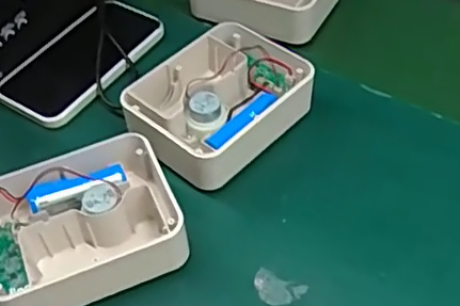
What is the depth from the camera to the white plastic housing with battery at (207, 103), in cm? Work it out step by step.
Opposite edges: (163, 163), (292, 51)
Real size across the view ≈ 13.3 cm
Apparent size = √((292 - 163)² + (163 - 51)²) = 171 px
Focal length ≈ 630 px
Distance from the camera = focal length × real size / apparent size = 630 × 13.3 / 171 = 49.0 cm
